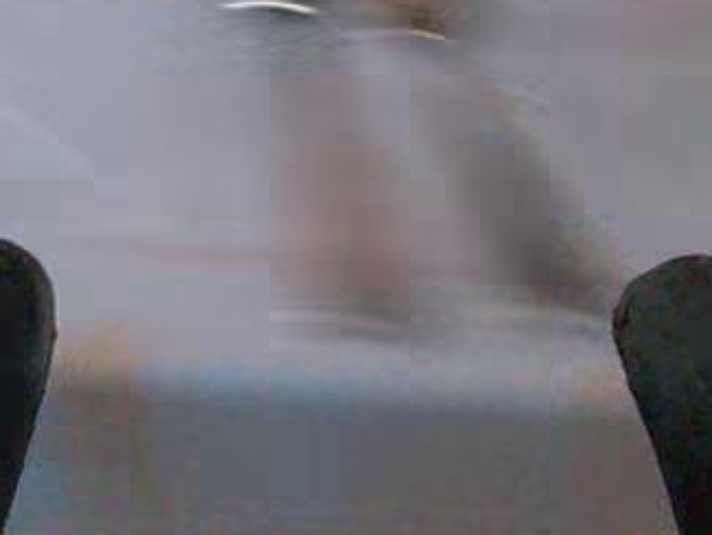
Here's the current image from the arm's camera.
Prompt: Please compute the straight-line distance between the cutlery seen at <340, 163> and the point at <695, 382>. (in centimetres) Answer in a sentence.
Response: The cutlery seen at <340, 163> and the point at <695, 382> sit about 11.6 cm from each other.

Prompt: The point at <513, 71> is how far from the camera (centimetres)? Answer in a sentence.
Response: Looking through the camera, the point at <513, 71> is about 24.7 cm away.

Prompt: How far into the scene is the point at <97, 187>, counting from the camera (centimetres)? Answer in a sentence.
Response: Relative to the camera, the point at <97, 187> sits at a depth of 17.1 cm.

